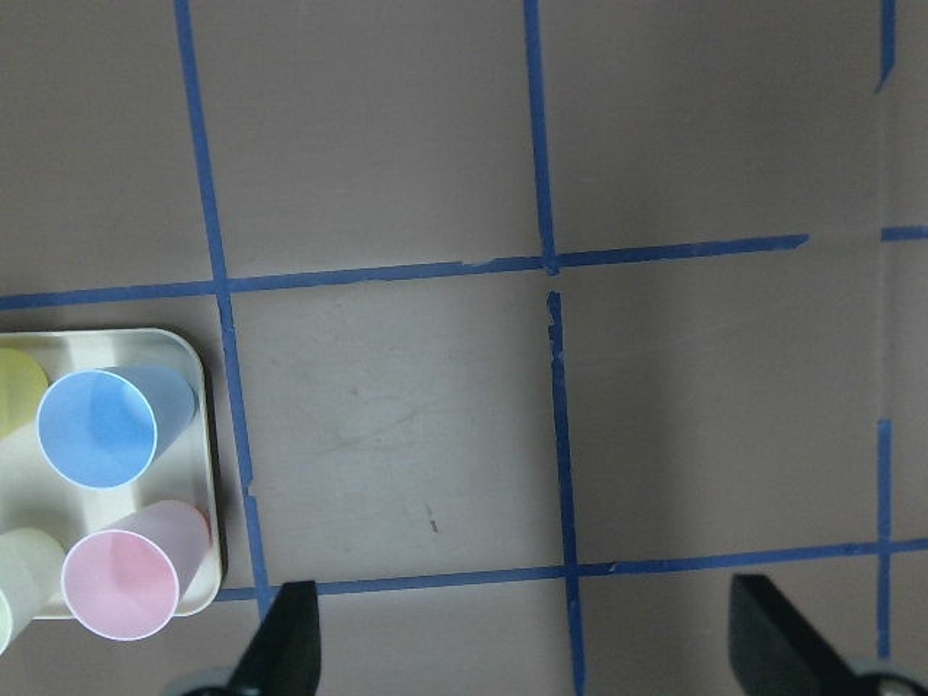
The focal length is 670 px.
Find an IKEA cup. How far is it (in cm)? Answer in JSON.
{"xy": [126, 573], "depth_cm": 45.2}
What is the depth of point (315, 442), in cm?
48.4
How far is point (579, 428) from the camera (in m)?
0.485
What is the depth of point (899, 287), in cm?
47.0
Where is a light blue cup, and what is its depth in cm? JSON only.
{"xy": [108, 421], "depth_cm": 43.6}
